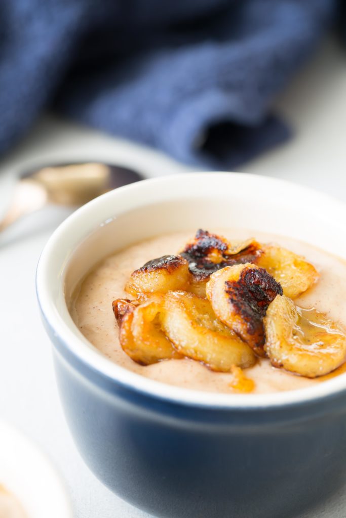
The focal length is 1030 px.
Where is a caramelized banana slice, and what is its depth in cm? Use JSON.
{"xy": [202, 333], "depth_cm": 27.4}
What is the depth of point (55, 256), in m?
0.298
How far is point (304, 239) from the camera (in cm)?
33.7
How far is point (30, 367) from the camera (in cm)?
35.4
